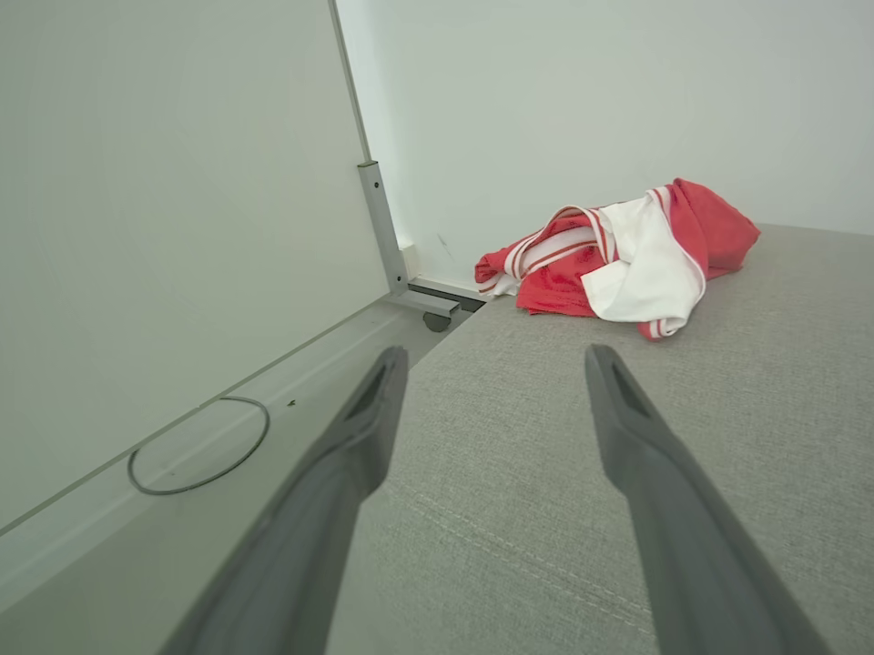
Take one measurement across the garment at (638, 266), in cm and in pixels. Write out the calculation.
Actual size ≈ 21.4 cm
Edge pixels: (518, 296), (756, 237)
Size in the image = √((756 - 518)² + (296 - 237)²) = 245 px
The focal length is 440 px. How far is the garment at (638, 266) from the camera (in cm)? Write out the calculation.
Depth = focal length · actual size / size in the image = 440 · 21.4 / 245 = 38.4 cm
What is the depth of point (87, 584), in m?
0.615
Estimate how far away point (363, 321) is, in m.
1.101
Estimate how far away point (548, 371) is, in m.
0.330
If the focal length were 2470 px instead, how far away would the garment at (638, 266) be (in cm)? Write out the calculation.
Depth = focal length · actual size / size in the image = 2470 · 21.4 / 245 = 215.7 cm
